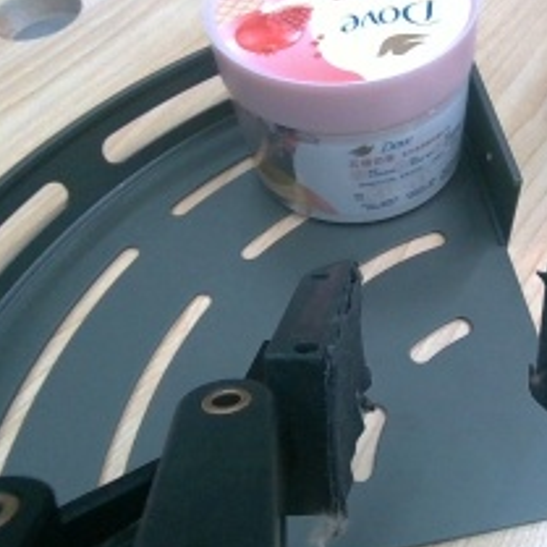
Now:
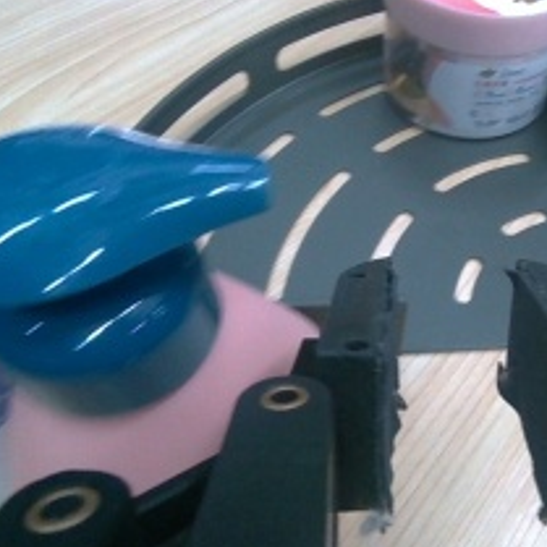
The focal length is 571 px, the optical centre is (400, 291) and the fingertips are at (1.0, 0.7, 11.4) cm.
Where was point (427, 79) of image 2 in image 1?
[290, 163]
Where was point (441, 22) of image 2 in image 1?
[284, 99]
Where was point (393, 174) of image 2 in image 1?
[268, 287]
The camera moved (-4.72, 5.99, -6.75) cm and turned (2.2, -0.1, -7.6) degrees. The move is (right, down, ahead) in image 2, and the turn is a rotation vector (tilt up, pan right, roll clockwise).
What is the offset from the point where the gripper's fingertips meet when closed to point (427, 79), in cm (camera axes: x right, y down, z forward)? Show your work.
Match in image 1: (290, 163)
Lens distortion: small
Without the rotation = (290, 163) rotated by (-2.2, 0.1, 7.6) degrees = (308, 173)
Parallax in x = 308 - 427 = -119 px
Pixels from centre = 308 - 400 = -92 px
Depth = (focal length * move right - pixels from centre * move ahead) / parallax = (571 * (-4.72) - (-92) * (-6.75)) / (-119) = (-2695.12 - 621) / (-119) = -3316.12 / (-119) = 27.9 cm
Right of the camera = (x - centre x) * depth / focal length = (427 - 400) * 27.9 / 571 = 1.3 cm
Down from the camera = (y - centre y) * depth / focal length = (79 - 291) * 27.9 / 571 = -10.4 cm
Offset = (right, down, depth) - fingertips = (1.3, -10.4, 27.9) - (1.0, 0.7, 11.4) = (0.3, -11.1, 16.5) cm
Would closing now pinch that exact spot? no
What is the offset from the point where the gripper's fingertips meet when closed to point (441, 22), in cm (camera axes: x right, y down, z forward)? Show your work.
Match in image 1: (284, 99)
Lens distortion: small
Without the rotation = (284, 99) rotated by (-2.2, 0.1, 7.6) degrees = (311, 110)
Parallax in x = 311 - 441 = -130 px
Pixels from centre = 311 - 400 = -89 px
Depth = (focal length * move right - pixels from centre * move ahead) / parallax = (571 * (-4.72) - (-89) * (-6.75)) / (-130) = (-2695.12 - 600.75) / (-130) = -3295.87 / (-130) = 25.4 cm
Right of the camera = (x - centre x) * depth / focal length = (441 - 400) * 25.4 / 571 = 1.8 cm
Down from the camera = (y - centre y) * depth / focal length = (22 - 291) * 25.4 / 571 = -12.0 cm
Offset = (right, down, depth) - fingertips = (1.8, -12.0, 25.4) - (1.0, 0.7, 11.4) = (0.8, -12.7, 14.0) cm
Would closing now pinch that exact spot? no
